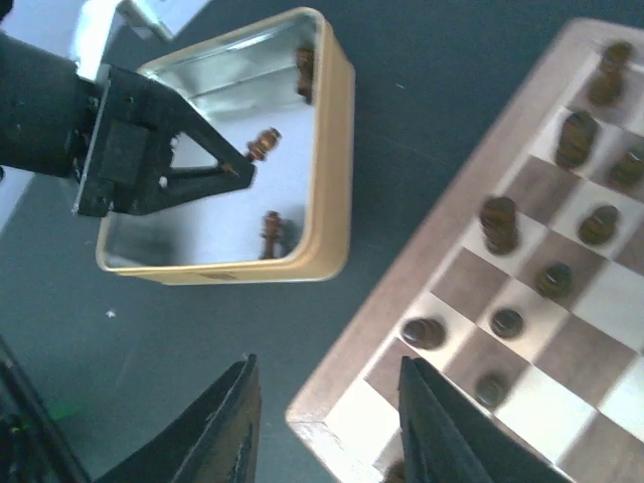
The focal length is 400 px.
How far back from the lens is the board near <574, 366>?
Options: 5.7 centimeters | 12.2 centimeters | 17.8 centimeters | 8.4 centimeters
17.8 centimeters
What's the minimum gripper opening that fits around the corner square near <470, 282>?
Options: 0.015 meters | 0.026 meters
0.026 meters
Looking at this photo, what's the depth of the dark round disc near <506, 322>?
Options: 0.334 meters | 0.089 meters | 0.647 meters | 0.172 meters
0.172 meters
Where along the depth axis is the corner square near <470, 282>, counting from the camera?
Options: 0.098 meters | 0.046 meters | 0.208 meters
0.208 meters
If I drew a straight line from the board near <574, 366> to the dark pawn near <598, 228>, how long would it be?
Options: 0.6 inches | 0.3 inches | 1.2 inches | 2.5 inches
2.5 inches
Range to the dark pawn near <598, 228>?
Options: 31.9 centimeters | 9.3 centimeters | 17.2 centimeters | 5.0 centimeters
17.2 centimeters
